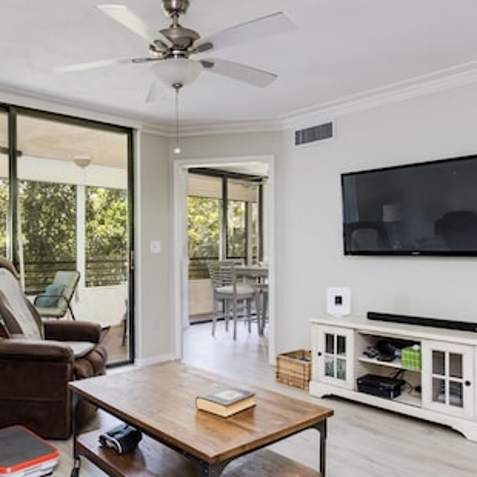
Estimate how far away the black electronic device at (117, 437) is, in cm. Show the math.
Edge pixels: (98, 438), (141, 438)
Real size ≈ 21.0 cm
Size in pixels = 141 − 98 = 43 px
Focal length ≈ 450 px
Depth = focal length × real size ÷ size in pixels = 450 × 21.0 ÷ 43 = 219.8 cm
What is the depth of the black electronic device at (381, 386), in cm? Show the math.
Edge pixels: (356, 384), (404, 389)
Real size ≈ 34.2 cm
Size in pixels = √((404 − 356)² + (389 − 384)²) = 48 px
Depth = focal length × real size ÷ size in pixels = 450 × 34.2 ÷ 48 = 320.6 cm
